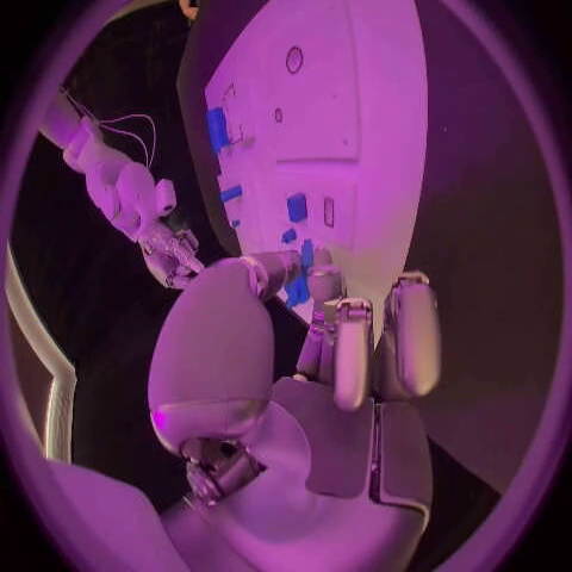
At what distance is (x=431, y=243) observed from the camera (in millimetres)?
92

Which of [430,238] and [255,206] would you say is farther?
[255,206]

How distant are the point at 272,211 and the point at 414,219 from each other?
18.5 centimetres

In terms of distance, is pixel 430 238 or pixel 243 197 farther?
pixel 243 197

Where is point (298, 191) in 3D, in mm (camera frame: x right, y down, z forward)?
(11, -86, 172)

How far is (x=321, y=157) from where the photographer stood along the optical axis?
127 mm

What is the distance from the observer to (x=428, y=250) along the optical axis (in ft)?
0.317

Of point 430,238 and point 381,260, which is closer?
point 430,238

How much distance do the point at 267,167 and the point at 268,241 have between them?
0.350 feet

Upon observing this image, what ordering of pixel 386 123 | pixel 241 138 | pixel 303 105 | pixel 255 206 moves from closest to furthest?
pixel 386 123 < pixel 303 105 < pixel 241 138 < pixel 255 206

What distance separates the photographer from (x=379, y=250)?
0.433ft

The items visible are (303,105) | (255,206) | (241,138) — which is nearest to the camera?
(303,105)

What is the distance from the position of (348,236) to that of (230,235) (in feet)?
1.203

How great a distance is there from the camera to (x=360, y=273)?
0.160m

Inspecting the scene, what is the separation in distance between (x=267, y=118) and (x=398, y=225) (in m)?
0.167

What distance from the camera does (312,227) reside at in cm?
17.8

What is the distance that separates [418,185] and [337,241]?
3.58 inches

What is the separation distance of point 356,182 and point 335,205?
29mm

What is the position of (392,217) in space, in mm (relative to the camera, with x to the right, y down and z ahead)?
(83, -44, 110)

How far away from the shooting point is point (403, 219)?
10.4cm

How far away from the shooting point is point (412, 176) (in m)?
0.085

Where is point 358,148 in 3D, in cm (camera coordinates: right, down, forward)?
(5.4, -8.6, 10.3)

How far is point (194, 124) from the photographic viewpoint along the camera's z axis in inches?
12.89
